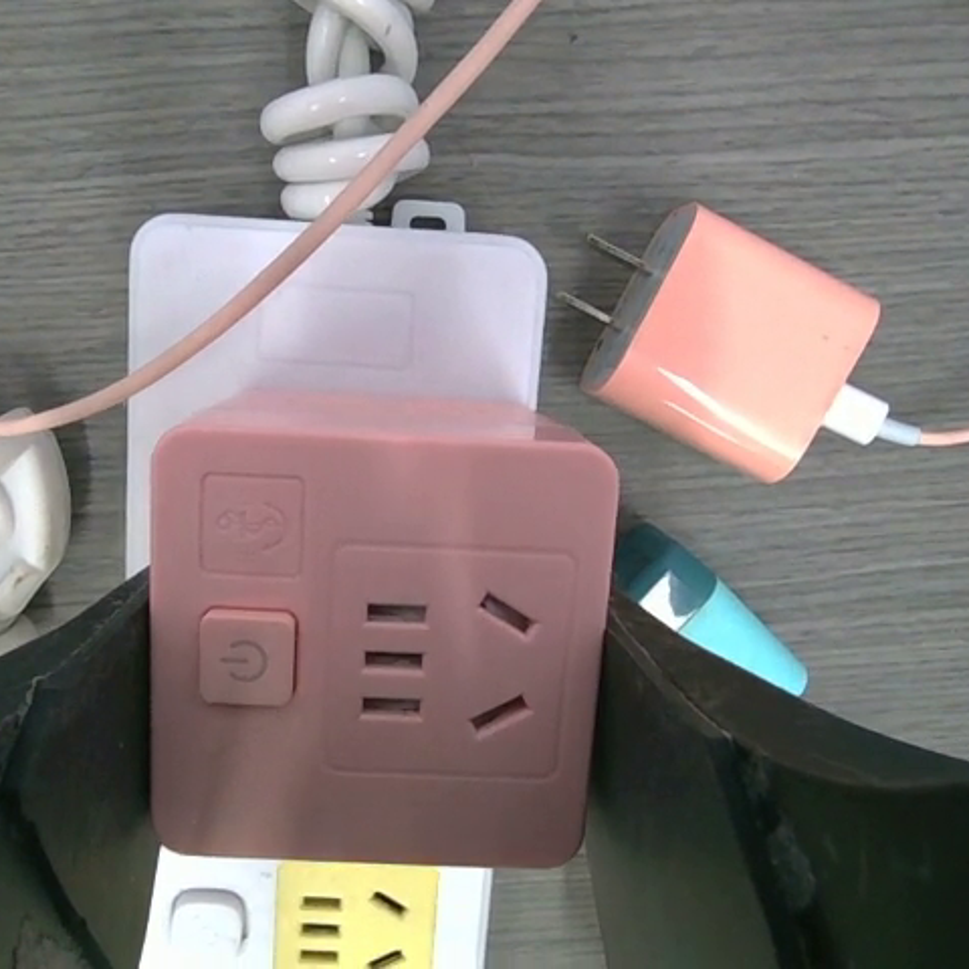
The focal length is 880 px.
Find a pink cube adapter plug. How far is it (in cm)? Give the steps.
Pixel: (382, 628)
Edge pixels: (151, 617), (603, 638)
Span in the image = sqrt((603 - 151)^2 + (638 - 617)^2) = 452 px
Real span: about 5.7 cm
Distance from the camera = focal length * real span / span in the image = 880 * 5.7 / 452 = 11.1 cm
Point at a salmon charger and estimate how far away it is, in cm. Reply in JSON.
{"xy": [731, 340], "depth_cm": 17.0}
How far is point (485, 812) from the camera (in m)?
0.12
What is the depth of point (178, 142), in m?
0.19
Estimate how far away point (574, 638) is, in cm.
11.1
